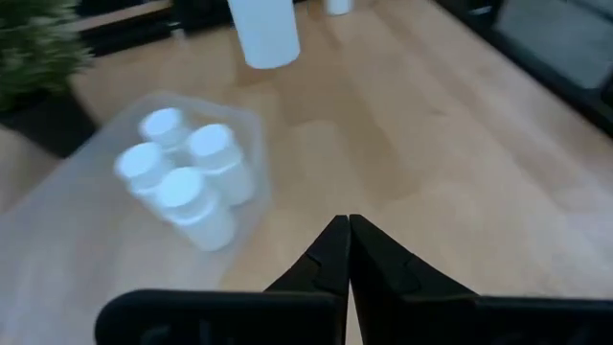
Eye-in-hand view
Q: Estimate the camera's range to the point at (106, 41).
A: 513 millimeters
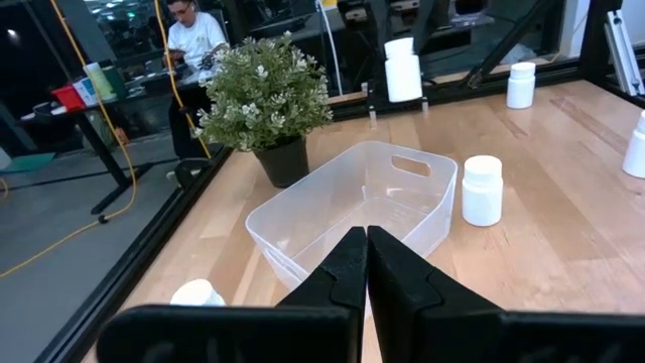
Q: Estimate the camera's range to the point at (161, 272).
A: 412 millimeters
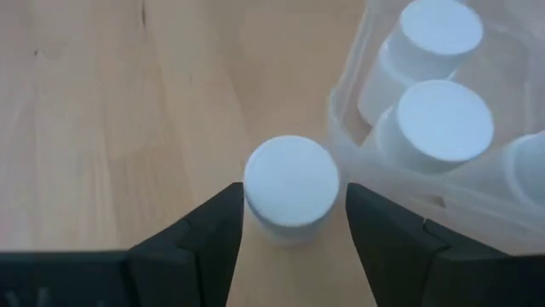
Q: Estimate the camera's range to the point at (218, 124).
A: 191 millimeters
